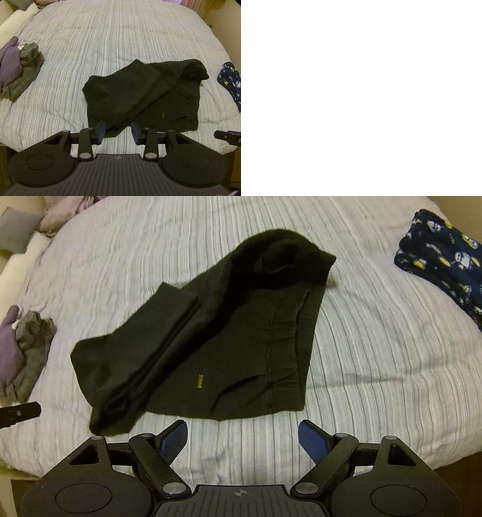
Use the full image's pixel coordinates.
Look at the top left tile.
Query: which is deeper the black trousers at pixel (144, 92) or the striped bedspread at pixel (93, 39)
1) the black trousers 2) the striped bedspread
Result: 2
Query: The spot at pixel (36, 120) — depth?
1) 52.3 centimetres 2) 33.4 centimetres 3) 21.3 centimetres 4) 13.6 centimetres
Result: 2
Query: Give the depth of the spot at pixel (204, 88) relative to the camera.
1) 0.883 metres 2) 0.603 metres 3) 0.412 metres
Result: 3
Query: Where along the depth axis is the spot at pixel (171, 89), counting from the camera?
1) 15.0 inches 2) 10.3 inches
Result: 1
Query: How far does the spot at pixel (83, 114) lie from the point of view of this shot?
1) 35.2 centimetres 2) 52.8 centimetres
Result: 1
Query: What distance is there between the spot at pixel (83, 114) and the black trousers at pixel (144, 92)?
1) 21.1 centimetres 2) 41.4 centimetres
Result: 1
